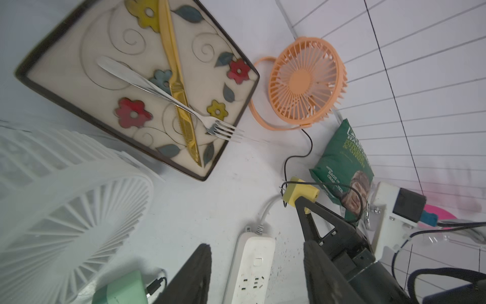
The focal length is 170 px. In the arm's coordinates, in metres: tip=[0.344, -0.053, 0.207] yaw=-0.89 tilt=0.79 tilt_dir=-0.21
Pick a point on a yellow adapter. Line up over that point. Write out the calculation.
Yellow adapter: pixel (300, 193)
Going straight down, the gripper lands at: (166, 189)
Gap right in the image ≈ 0.151 m
Gap up in the image ≈ -0.006 m
Image right, in the arm's axes = (cos(yaw), sin(yaw)) = (cos(-0.89), sin(-0.89)) = (0.629, -0.777)
Image up, in the arm's axes = (-sin(yaw), cos(yaw)) = (0.777, 0.629)
Move = gap right * image right + gap up * image up = 0.151 * (0.629, -0.777) + (-0.006) * (0.777, 0.629) = (0.090, -0.121) m
Goal = tip + move = (0.344, -0.053) + (0.090, -0.121) = (0.434, -0.174) m
Length of the move = sqrt(0.090^2 + (-0.121)^2) = 0.151 m
Lined up before moving (within 0.02 m)? 0.151 >= 0.02, so no
